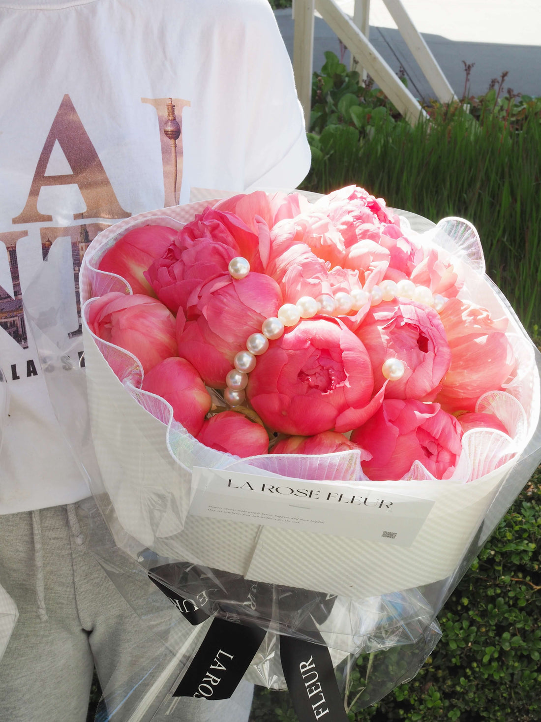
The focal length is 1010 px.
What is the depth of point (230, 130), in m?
0.993
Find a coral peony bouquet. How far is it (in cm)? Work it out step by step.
Location: (318, 334)
Endpoints: (91, 262), (520, 388)
Size in pixels = sqrt((520 - 91)**2 + (388 - 262)**2) = 447 px
True size ~ 30.9 cm
Depth = focal length * true size / size in pixels = 1010 * 30.9 / 447 = 69.8 cm
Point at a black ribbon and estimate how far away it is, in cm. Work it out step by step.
Location: (221, 661)
Endpoints: (190, 696), (252, 624)
Size in pixels = sqrt((252 - 190)**2 + (696 - 624)**2) = 95 px
True size ~ 8.0 cm
Depth = focal length * true size / size in pixels = 1010 * 8.0 / 95 = 85.1 cm
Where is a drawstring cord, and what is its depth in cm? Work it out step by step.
Location: (40, 553)
Endpoints: (37, 615), (68, 504)
Size in pixels = sqrt((68 - 37)**2 + (615 - 504)**2) = 115 px
True size ~ 11.2 cm
Depth = focal length * true size / size in pixels = 1010 * 11.2 / 115 = 98.4 cm
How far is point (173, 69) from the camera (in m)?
0.947
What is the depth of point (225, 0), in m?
0.937
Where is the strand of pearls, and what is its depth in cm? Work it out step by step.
Location: (310, 310)
Endpoints: (236, 354), (444, 298)
Size in pixels = sqrt((444 - 236)**2 + (354 - 298)**2) = 215 px
True size ~ 14.6 cm
Depth = focal length * true size / size in pixels = 1010 * 14.6 / 215 = 68.6 cm
